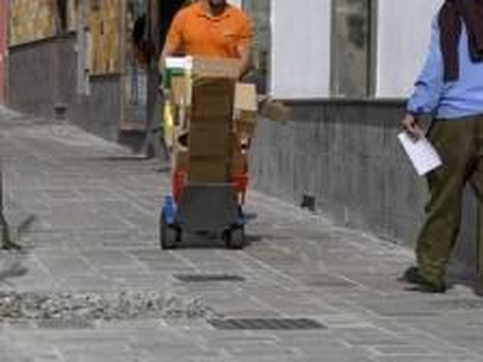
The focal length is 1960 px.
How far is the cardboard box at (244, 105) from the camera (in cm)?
1214.1
